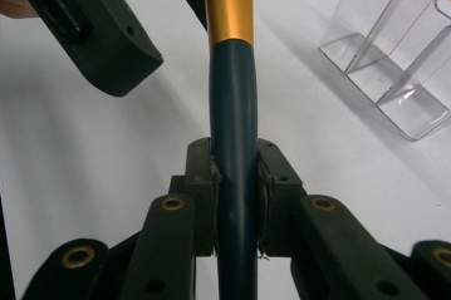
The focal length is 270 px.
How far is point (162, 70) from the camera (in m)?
0.261
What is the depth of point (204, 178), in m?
0.079
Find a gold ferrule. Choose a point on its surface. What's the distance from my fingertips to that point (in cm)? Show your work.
Where the fingertips would meet: at (225, 170), depth: about 11.2 cm
Gold ferrule: at (229, 11), depth: about 9.2 cm
Forward = object depth - fingertip depth = 9.2 - 11.2 = -2.0 cm
Right of the fingertips: about 0.0 cm
Down from the fingertips: about -5.5 cm
Distance = sqrt(forward^2 + right^2 + down^2) = sqrt((-2.0)^2 + 0.0^2 + (-5.5)^2) = 5.9 cm
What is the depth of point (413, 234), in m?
0.187
